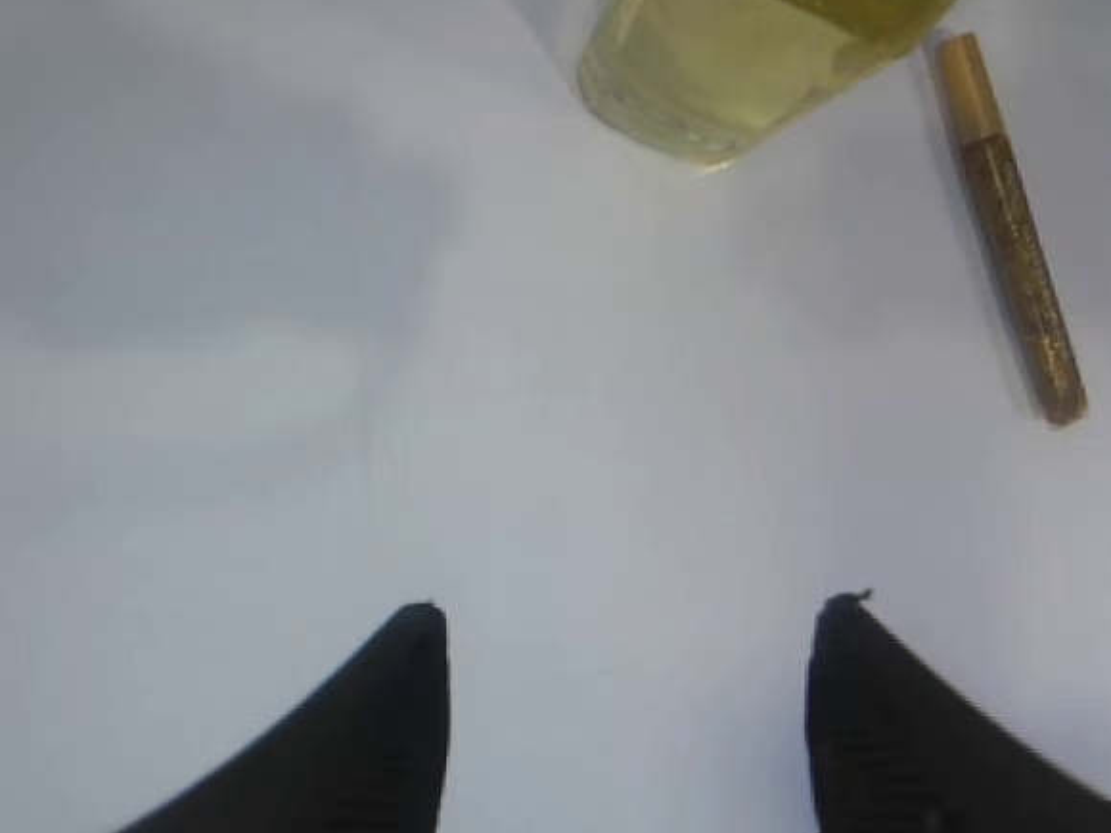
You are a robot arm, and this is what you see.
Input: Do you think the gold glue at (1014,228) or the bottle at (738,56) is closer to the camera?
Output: bottle
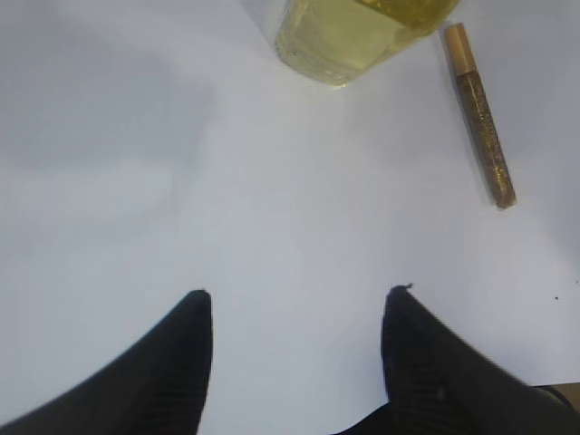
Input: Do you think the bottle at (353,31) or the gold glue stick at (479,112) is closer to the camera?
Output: bottle
